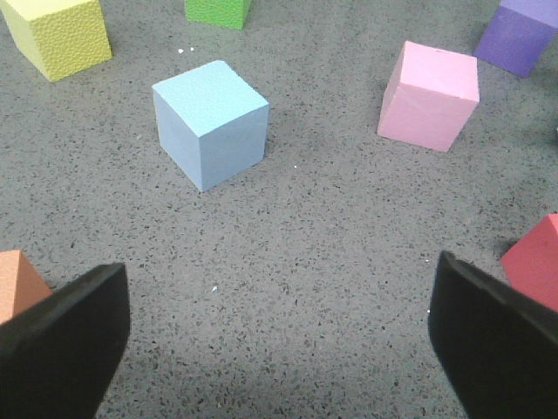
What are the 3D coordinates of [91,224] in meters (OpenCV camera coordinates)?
(-0.129, 0.024, 0.295)

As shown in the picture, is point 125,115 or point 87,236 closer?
point 87,236

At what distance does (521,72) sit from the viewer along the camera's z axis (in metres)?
0.454

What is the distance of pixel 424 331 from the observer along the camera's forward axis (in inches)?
10.84

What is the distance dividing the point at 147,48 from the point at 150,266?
23.6 cm

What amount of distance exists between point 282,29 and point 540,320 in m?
0.440

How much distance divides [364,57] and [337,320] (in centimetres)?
28.8

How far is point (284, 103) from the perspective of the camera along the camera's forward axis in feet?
1.287

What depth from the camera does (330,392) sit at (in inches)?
9.73

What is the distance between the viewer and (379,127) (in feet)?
1.228

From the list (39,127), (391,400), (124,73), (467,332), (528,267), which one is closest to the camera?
(467,332)

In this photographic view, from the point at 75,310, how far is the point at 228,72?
262 mm

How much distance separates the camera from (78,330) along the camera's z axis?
78 millimetres

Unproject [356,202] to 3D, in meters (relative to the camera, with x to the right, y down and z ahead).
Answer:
(0.059, 0.010, 0.332)

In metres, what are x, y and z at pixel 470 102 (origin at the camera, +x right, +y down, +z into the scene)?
(0.146, -0.067, 0.331)

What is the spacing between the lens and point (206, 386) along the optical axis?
0.242m

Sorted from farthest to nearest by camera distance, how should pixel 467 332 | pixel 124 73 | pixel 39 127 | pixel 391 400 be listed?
1. pixel 124 73
2. pixel 39 127
3. pixel 391 400
4. pixel 467 332

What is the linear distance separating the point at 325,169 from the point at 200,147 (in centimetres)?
11.3

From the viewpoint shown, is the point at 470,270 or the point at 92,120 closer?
the point at 470,270

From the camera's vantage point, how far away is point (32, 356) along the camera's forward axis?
6.6 centimetres

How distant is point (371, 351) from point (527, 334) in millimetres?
207

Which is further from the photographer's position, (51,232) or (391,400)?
(51,232)

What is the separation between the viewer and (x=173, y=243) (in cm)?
29.3
